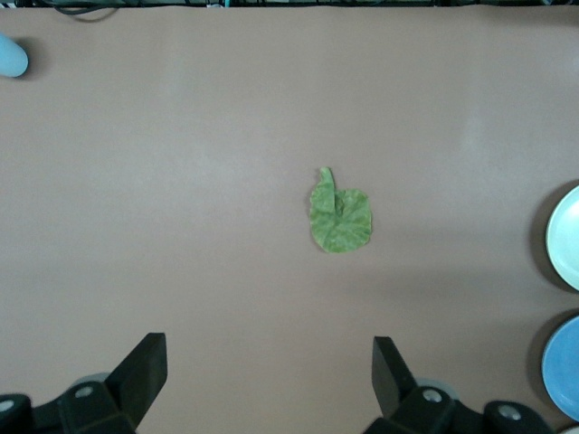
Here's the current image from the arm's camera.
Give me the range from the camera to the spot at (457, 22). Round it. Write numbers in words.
fifty-eight centimetres
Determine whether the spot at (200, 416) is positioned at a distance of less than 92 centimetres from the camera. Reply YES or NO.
YES
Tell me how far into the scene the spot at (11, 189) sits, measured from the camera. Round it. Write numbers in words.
sixty-four centimetres
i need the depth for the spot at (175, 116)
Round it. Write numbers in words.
sixty-two centimetres
